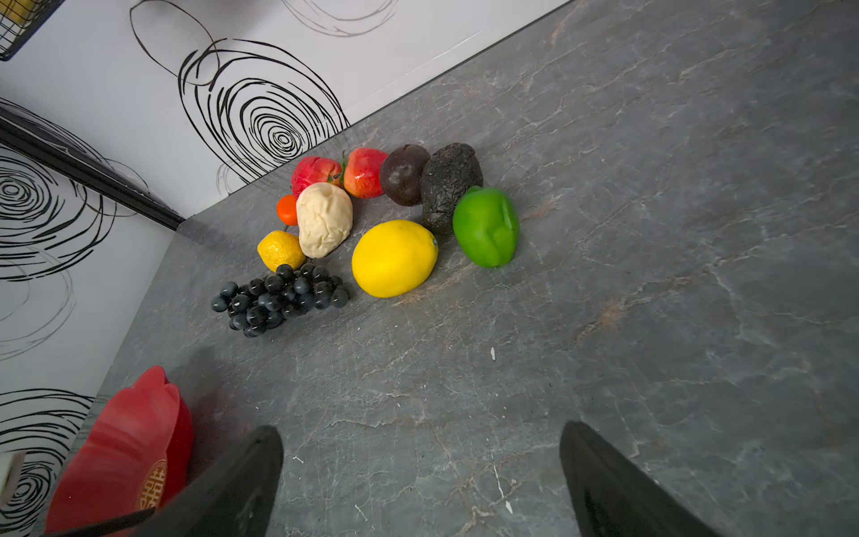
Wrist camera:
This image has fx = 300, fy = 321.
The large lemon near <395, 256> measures 3.1 inches across.
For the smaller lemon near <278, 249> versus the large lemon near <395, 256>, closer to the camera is the large lemon.
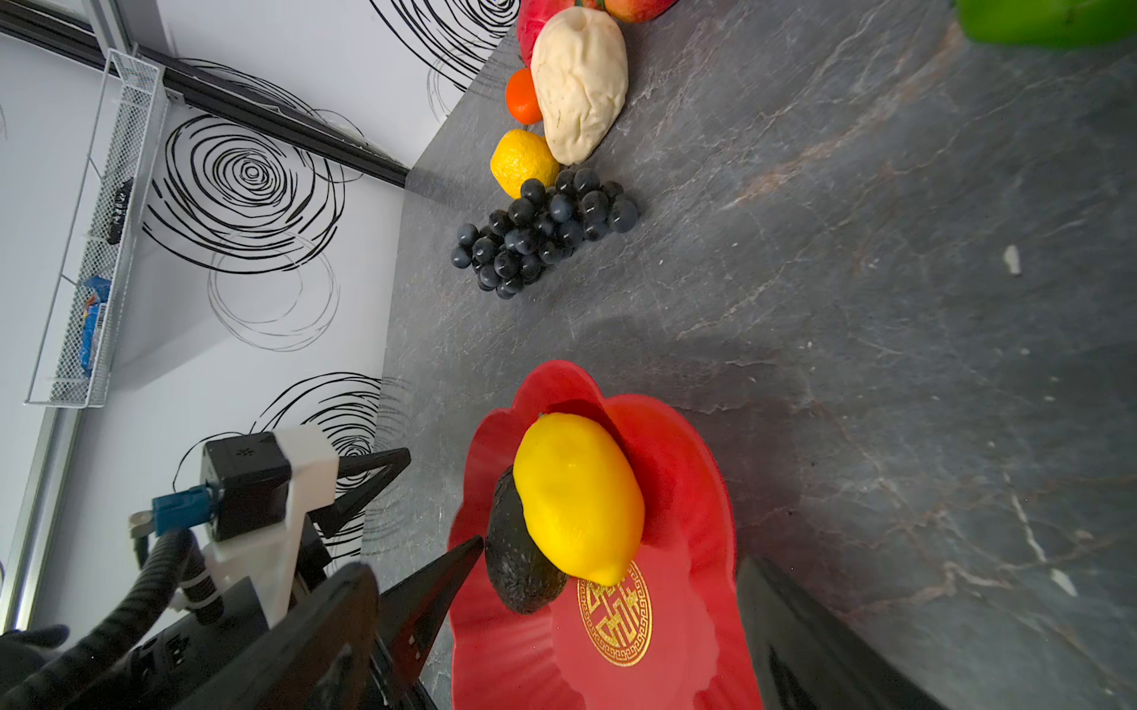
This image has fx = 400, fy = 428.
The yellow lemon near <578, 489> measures 2.4 inches across.
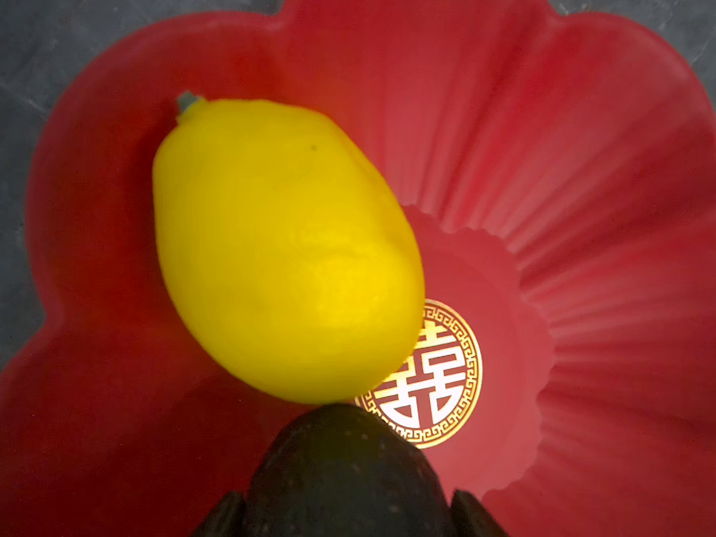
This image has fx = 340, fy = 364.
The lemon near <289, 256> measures 2.4 inches across.
